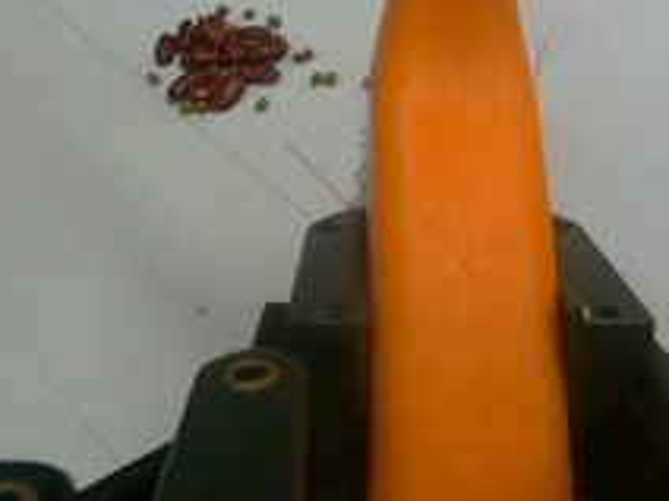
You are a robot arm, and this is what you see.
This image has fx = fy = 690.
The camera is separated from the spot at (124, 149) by 25.1 centimetres.
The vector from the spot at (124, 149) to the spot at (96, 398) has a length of 9.3 centimetres.
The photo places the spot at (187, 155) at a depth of 24.8 centimetres.
